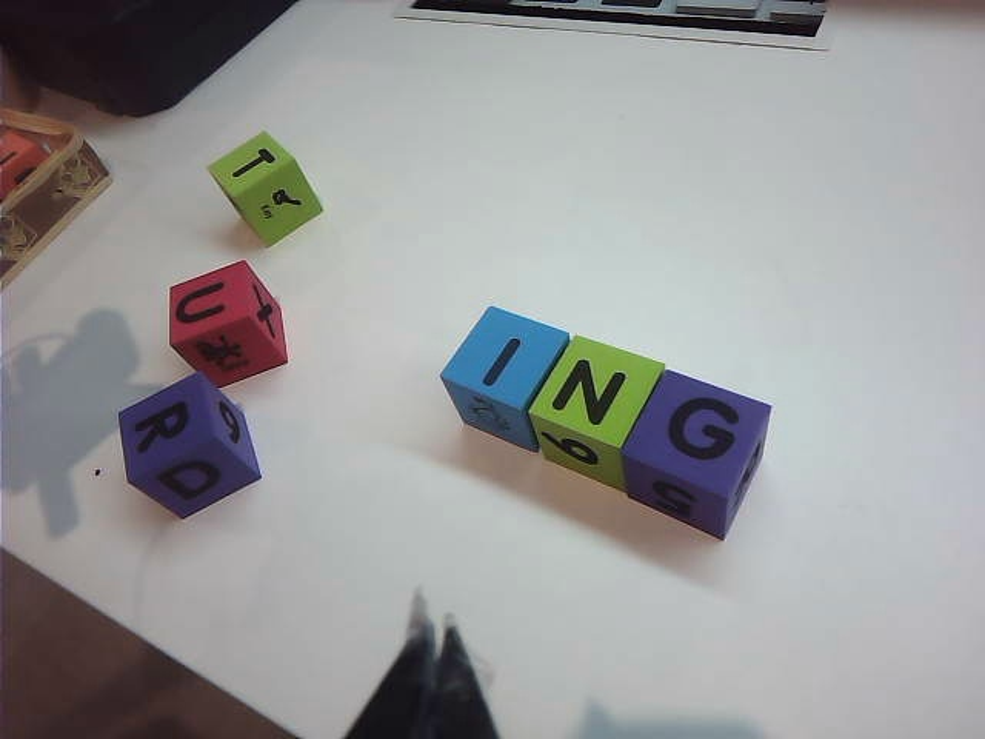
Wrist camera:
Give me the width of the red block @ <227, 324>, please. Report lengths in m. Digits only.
0.072
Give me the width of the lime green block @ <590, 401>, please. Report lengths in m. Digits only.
0.048
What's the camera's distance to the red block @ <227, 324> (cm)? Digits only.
41.9
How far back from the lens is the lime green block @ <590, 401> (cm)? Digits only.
33.4
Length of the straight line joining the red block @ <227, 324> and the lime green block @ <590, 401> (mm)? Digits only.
227
